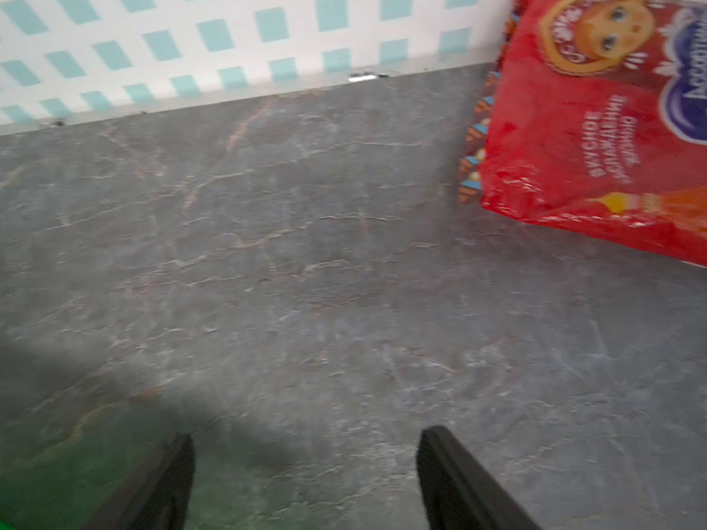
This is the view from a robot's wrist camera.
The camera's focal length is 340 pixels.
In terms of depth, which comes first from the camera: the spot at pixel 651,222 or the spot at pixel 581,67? spot at pixel 651,222
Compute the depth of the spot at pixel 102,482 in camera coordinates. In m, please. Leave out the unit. 0.226
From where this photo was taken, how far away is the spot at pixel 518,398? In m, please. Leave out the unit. 0.242
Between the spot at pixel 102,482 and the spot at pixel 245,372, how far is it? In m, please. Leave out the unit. 0.129
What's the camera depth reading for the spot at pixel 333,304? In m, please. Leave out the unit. 0.269
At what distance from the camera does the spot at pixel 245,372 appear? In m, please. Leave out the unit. 0.252
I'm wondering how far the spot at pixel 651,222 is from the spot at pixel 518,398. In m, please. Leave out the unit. 0.131
